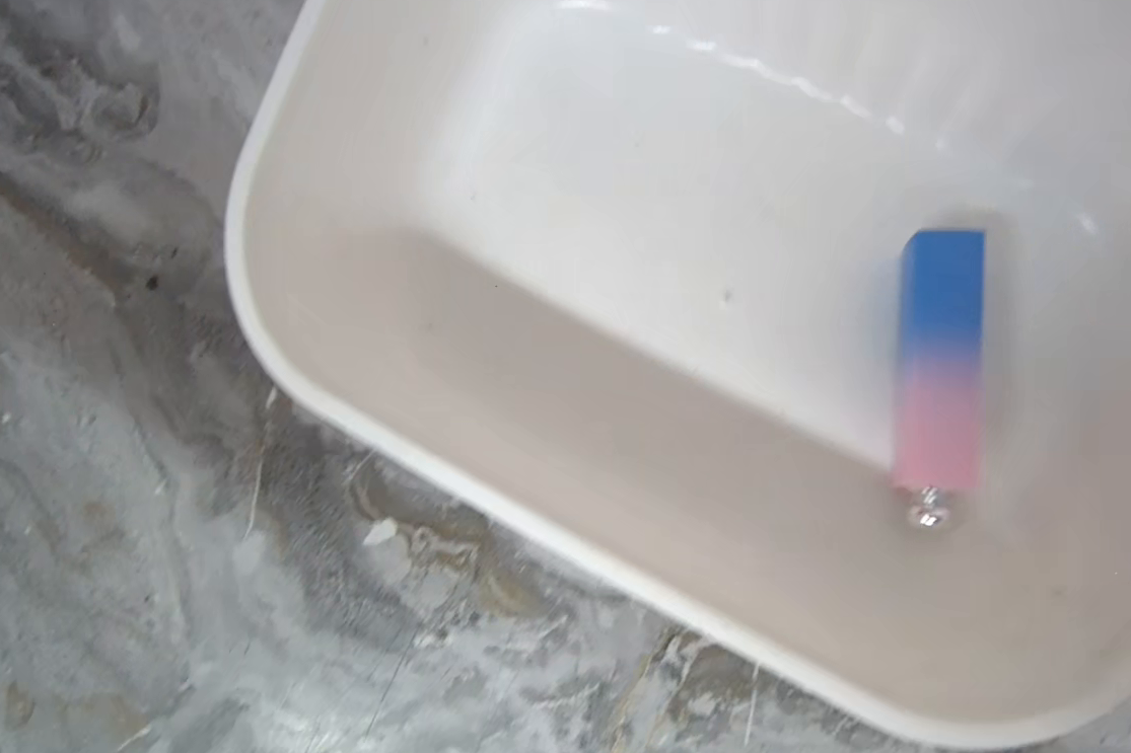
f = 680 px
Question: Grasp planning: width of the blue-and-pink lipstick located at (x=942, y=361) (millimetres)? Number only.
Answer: 22

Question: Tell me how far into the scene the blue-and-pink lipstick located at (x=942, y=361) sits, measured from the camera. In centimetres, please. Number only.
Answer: 19.3

